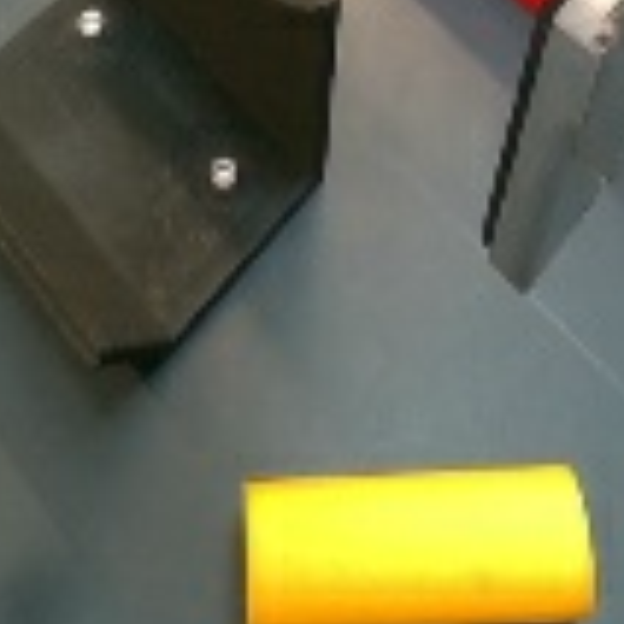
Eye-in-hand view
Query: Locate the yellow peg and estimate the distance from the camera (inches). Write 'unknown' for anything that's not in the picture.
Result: [420, 556], 10.6 inches
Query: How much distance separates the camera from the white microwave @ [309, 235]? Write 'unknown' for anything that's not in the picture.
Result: unknown
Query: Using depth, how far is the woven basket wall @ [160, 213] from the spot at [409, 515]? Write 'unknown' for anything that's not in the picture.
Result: unknown
